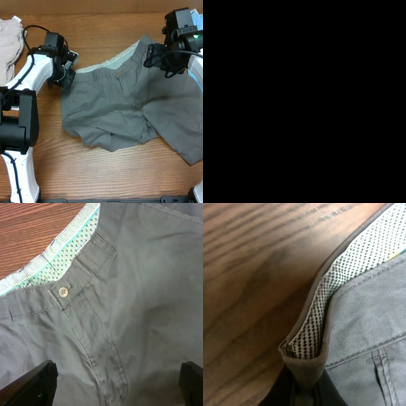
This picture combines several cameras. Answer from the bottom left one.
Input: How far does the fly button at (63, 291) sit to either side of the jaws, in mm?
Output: Left by 83 mm
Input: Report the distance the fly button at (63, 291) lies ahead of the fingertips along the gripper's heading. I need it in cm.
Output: 18.5 cm
